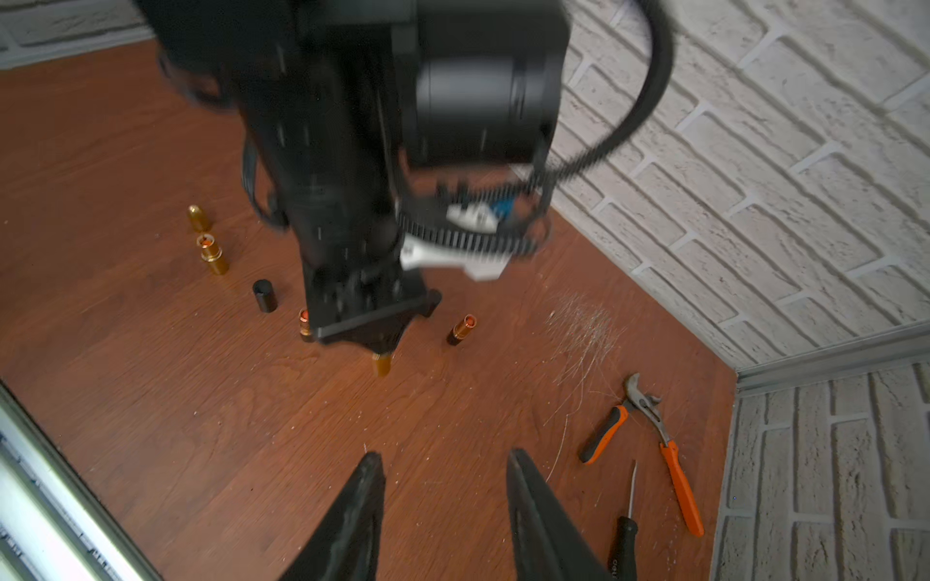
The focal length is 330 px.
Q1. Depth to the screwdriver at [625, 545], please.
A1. Roughly 15.8 in.

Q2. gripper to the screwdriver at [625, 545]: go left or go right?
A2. Right.

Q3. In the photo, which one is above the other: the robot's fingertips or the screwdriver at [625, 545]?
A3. The robot's fingertips.

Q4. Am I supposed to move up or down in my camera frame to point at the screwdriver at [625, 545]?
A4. Down.

